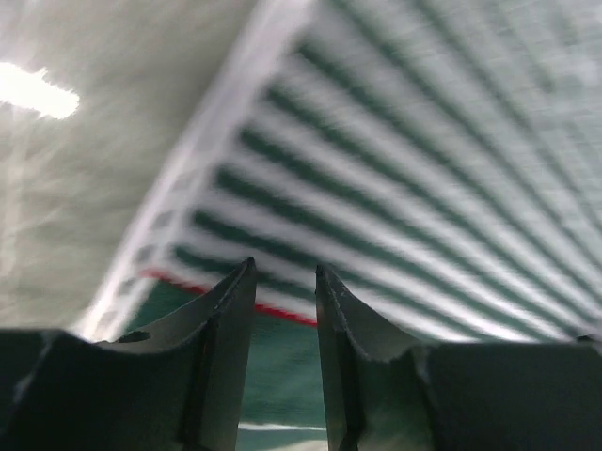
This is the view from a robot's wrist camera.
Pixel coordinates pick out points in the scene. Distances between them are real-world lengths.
From point 287,229 to point 542,59 it is 123 mm.
The distance from the camera to point 149,107 is 112 mm.
The range from the camera to point 277,396 is 204 mm.
Seen from the camera, point 287,229 lies at a depth of 151 mm.
The real-world distance between point 277,396 and point 60,26 is approximately 189 mm.
Seen from the camera, point 97,112 lies at a depth of 108 mm.
Between point 542,59 and point 139,84, the object deeper in the scene is point 542,59.
